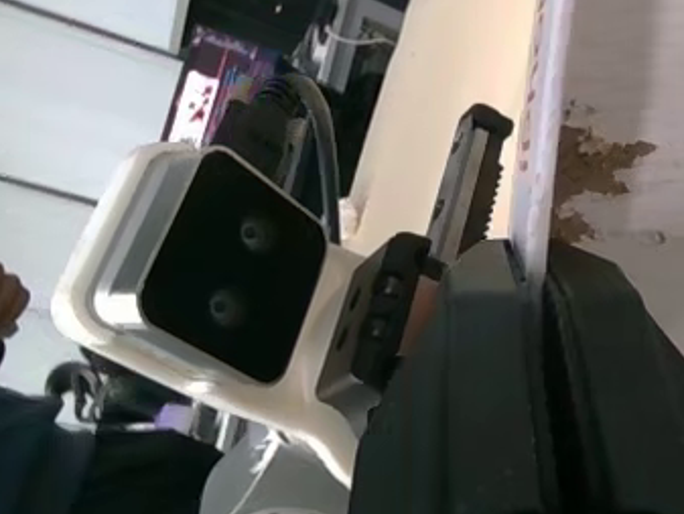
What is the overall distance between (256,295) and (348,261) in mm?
28

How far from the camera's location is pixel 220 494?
260 mm

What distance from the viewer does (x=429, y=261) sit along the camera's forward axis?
16.3 cm

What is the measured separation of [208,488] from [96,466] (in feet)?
2.228

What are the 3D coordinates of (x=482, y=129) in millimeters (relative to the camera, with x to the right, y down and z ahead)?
(31, -28, 175)

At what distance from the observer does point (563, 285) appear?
76mm

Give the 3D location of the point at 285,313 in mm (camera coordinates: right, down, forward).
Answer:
(-12, 12, 184)

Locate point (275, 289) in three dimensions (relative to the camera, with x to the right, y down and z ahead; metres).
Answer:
(-0.014, 0.007, 0.182)

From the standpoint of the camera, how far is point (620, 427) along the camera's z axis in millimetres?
63

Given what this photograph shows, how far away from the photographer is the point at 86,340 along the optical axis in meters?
0.166

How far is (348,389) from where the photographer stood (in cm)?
16.3

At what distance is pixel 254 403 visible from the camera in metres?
0.178

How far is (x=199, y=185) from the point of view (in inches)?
6.75

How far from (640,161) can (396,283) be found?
0.065 meters

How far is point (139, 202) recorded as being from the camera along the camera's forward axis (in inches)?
6.66
